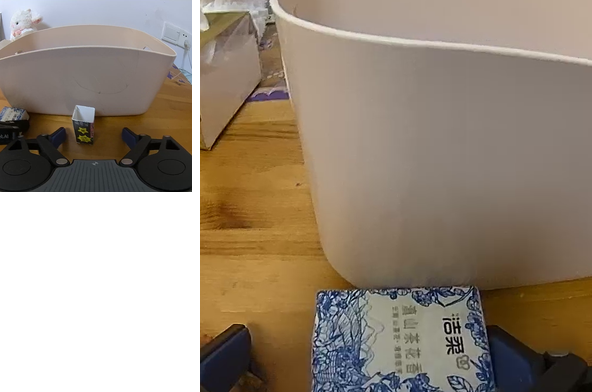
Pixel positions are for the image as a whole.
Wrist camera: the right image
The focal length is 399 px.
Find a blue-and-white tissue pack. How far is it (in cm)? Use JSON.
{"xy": [402, 355], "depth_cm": 12.8}
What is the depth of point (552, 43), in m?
0.26
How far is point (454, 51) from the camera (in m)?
0.07
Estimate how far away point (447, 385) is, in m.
0.12
